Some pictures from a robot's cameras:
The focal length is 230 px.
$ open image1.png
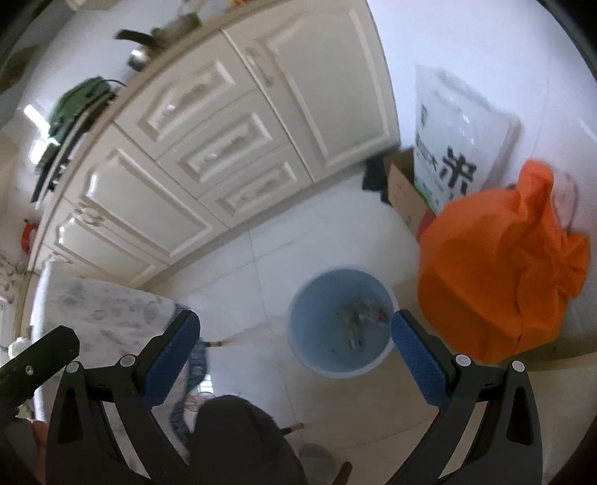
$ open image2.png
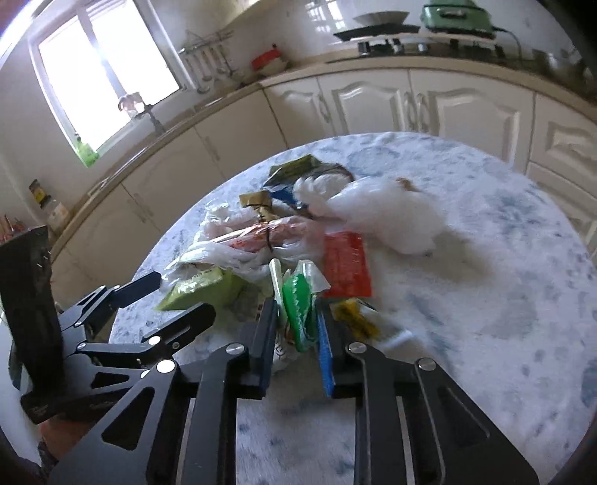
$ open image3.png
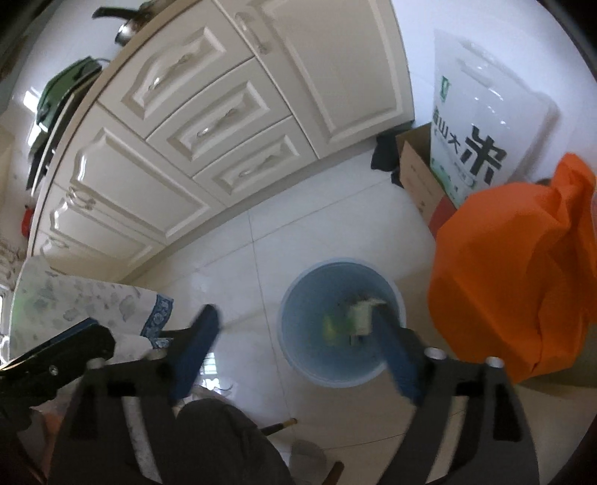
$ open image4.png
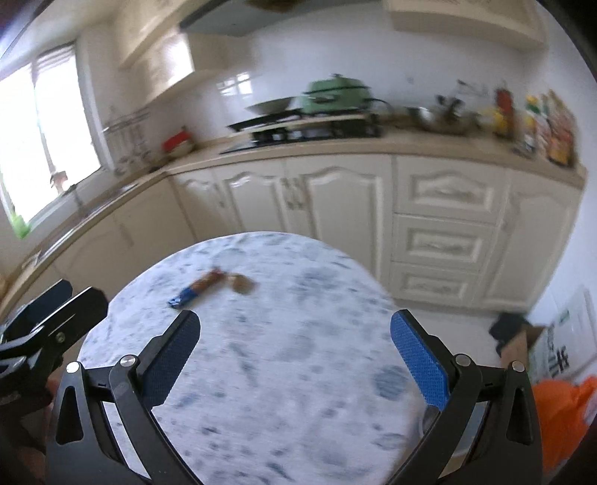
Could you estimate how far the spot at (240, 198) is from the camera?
1.061 metres

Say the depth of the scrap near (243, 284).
0.362 metres

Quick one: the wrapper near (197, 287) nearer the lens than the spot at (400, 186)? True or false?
True

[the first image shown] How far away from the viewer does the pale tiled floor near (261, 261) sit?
0.935 metres

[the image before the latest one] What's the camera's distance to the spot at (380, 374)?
0.525 metres

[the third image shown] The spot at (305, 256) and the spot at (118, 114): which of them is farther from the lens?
The spot at (305, 256)

